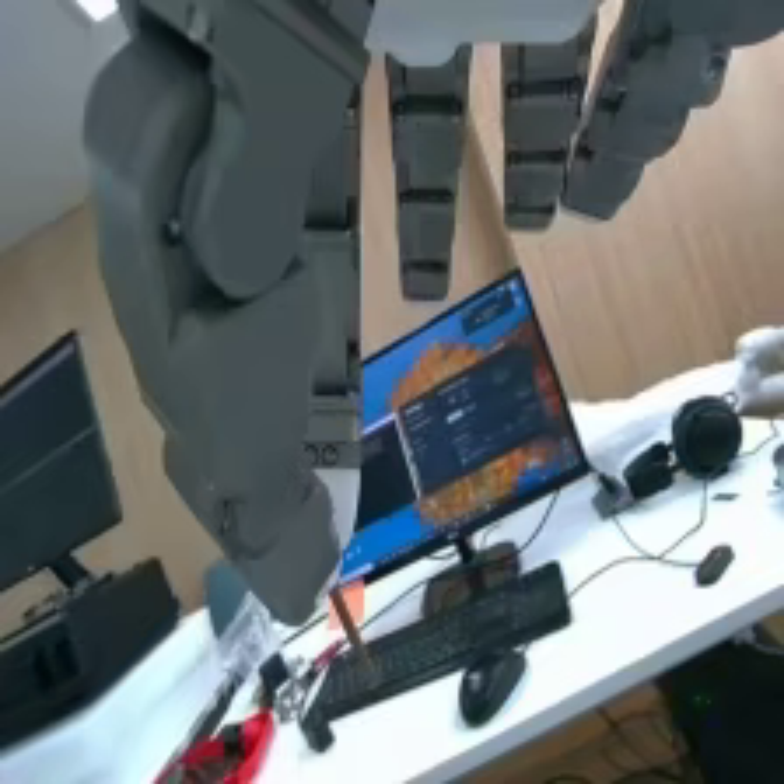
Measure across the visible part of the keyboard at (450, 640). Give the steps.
Real span ≈ 43.9 cm
Opposite edges: (315, 699), (566, 591)
Apparent span = √((566 − 315)² + (699 − 591)²) = 273 px
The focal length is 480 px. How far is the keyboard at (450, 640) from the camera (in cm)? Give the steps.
Distance = focal length × real span / apparent span = 480 × 43.9 / 273 = 77.2 cm
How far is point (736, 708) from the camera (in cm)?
76.3
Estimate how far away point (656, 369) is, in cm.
234.4
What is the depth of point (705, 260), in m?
2.372
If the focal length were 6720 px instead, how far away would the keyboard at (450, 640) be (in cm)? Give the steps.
Distance = focal length × real span / apparent span = 6720 × 43.9 / 273 = 1080.6 cm
